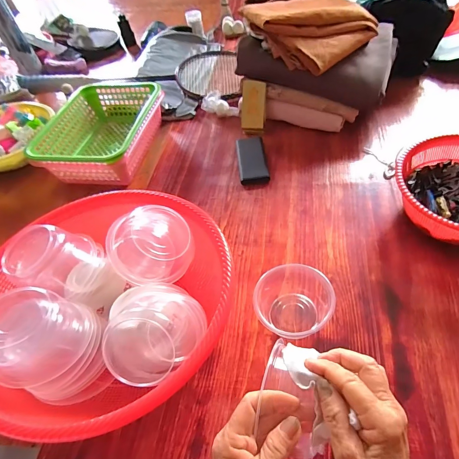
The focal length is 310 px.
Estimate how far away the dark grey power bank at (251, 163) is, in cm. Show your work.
Endpoints: (248, 136), (256, 185)
Actual size ~ 11.1 cm
Apparent size = sqrt((256 - 248)**2 + (185 - 136)**2) = 50 px
Depth = focal length * actual size / apparent size = 310 * 11.1 / 50 = 68.8 cm
